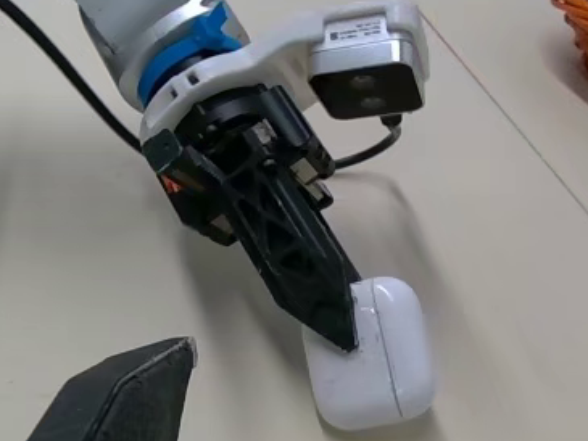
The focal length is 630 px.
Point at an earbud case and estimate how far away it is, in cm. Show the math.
Pixel: (371, 350)
Edges: (354, 284), (382, 425)
Span in the image = sqrt((382 - 354)**2 + (425 - 284)**2) = 144 px
Actual span ~ 5.1 cm
Distance = focal length * actual span / span in the image = 630 * 5.1 / 144 = 22.3 cm
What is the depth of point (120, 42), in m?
0.25
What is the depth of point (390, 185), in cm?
35.8
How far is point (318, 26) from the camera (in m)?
0.23
